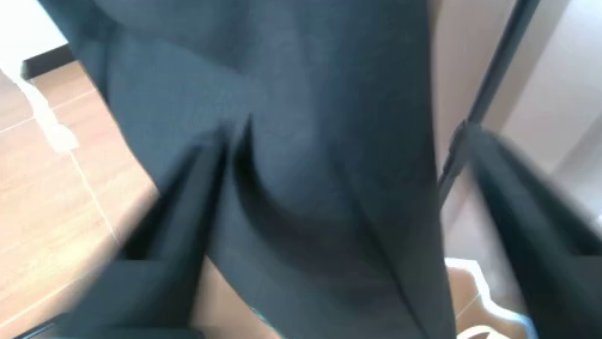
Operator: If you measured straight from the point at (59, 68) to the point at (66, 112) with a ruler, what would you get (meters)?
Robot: 0.310 meters
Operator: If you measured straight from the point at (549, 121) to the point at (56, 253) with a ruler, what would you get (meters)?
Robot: 1.379 meters
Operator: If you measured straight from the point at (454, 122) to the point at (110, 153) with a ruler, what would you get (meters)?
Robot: 1.203 meters
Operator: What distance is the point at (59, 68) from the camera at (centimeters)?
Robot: 175.0 centimeters
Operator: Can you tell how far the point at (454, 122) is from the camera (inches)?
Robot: 36.9 inches
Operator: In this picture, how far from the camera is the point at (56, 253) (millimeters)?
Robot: 1219 millimeters
